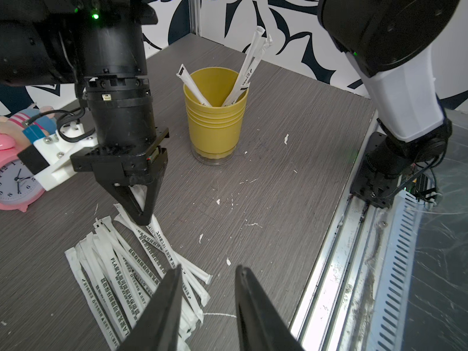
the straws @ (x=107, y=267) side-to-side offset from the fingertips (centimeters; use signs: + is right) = -15.8
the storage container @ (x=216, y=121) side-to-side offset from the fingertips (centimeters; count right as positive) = 1.9
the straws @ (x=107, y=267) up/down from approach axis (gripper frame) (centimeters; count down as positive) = 18.7
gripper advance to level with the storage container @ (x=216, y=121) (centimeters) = 27.9
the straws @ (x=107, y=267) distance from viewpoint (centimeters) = 31.5
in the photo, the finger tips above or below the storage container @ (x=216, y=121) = below
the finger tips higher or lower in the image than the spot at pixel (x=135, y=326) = higher
